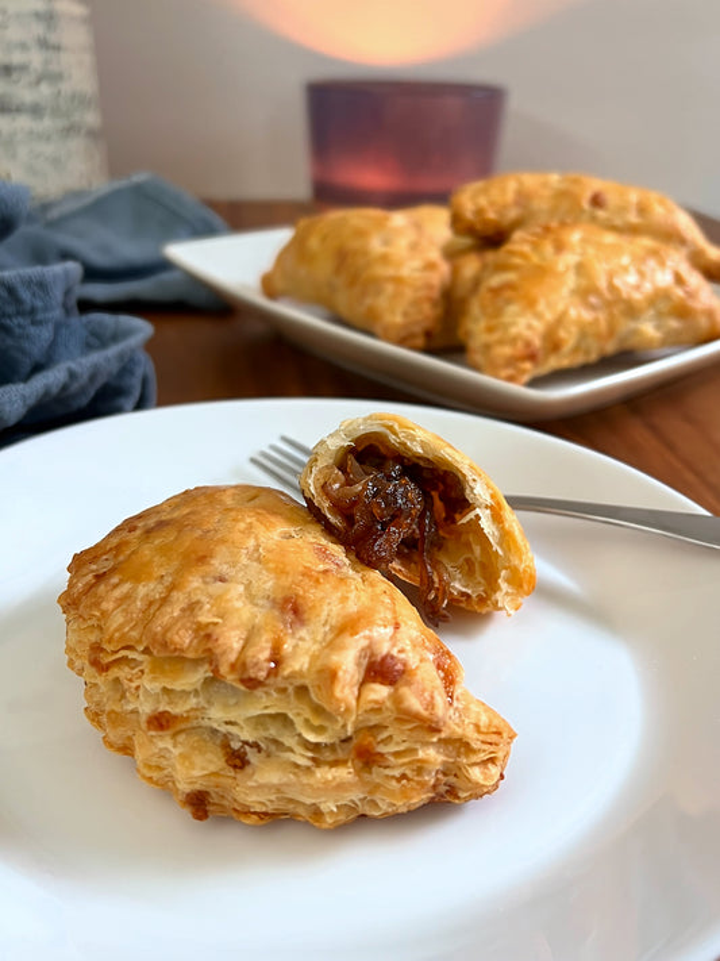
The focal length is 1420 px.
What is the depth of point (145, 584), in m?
0.289
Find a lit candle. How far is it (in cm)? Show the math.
Position in the image: (400, 139)
Opposite edges: (311, 149), (500, 127)
Span in pixels = sqrt((500 - 311)^2 + (149 - 127)^2) = 190 px
True span ≈ 8.9 cm
Distance = focal length * true span / span in pixels = 1420 * 8.9 / 190 = 66.5 cm
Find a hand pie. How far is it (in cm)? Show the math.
Position in the image: (270, 668)
Opposite edges: (72, 567), (497, 781)
Span in pixels = sqrt((497 - 72)^2 + (781 - 567)^2) = 476 px
True span ≈ 9.4 cm
Distance = focal length * true span / span in pixels = 1420 * 9.4 / 476 = 28.0 cm
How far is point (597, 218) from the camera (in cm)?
48.8
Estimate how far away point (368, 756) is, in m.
0.276
